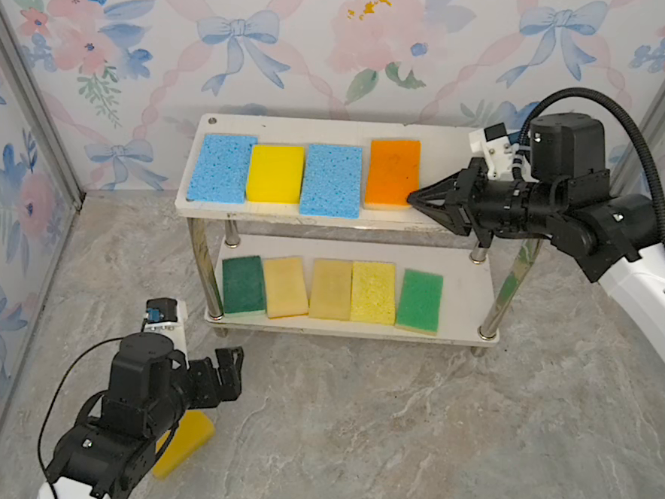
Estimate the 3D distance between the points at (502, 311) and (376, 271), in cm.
22.9
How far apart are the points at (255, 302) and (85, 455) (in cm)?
43.9
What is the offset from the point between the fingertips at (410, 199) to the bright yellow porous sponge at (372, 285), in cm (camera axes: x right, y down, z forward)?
-1.9, 12.6, 26.5
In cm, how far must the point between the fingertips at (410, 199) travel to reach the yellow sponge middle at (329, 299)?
30.3
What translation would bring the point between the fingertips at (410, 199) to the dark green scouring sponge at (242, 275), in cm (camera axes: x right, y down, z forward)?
-24.9, 10.9, 27.7
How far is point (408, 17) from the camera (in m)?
0.962
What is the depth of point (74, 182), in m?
1.225
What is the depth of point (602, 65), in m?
1.033
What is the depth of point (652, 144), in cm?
111.2
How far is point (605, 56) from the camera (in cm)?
101.5
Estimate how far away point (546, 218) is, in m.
0.591
